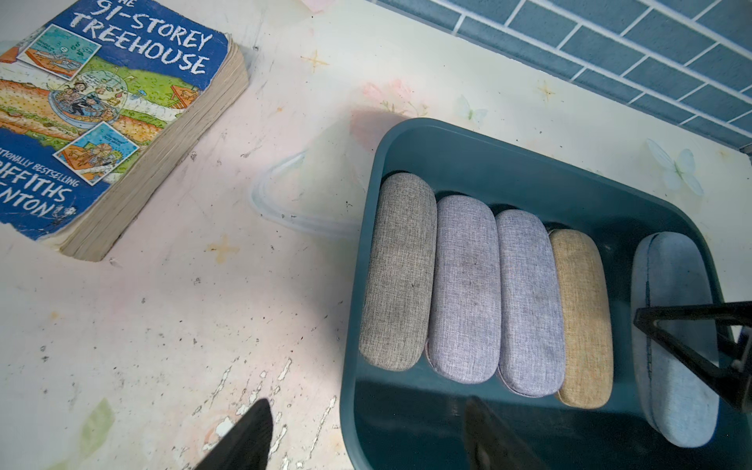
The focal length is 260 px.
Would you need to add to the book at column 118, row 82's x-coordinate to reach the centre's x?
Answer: Yes.
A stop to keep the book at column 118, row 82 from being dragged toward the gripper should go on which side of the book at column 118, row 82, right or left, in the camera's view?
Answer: Right.
